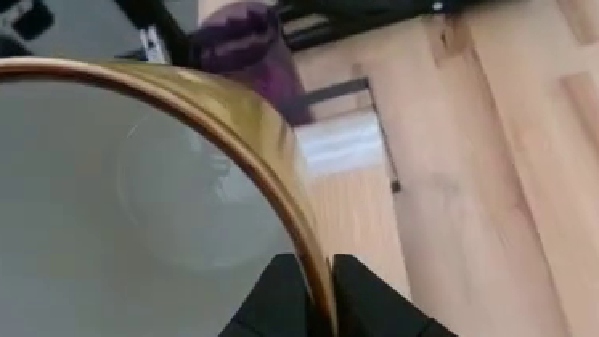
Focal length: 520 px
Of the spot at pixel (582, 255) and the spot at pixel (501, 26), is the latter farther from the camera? Yes
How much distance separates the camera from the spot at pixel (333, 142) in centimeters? 40.8 centimeters
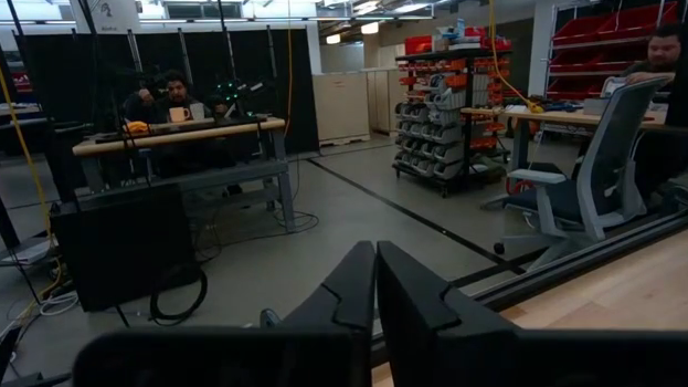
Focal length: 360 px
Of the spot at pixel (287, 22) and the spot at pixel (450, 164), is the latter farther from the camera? No
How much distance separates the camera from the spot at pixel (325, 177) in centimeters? 431.9 centimeters
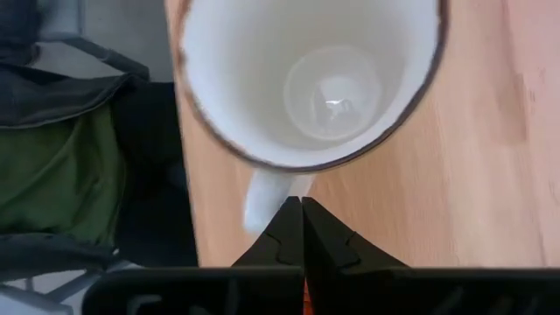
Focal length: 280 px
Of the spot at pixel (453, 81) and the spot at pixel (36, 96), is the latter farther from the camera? Yes
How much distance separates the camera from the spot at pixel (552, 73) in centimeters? 28.4 centimeters
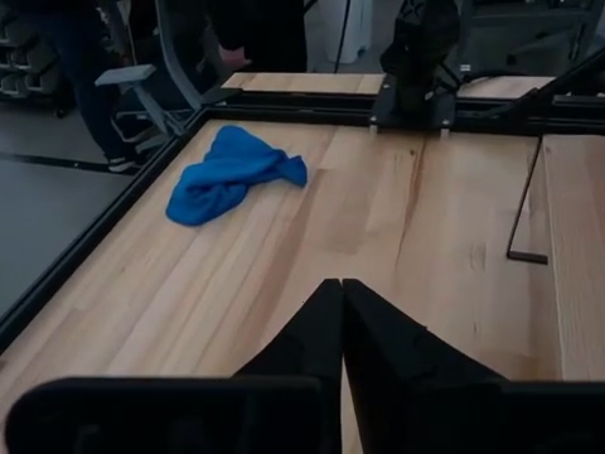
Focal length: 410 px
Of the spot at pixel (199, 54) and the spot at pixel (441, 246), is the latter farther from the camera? No
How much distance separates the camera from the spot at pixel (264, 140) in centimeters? 69.4 centimeters
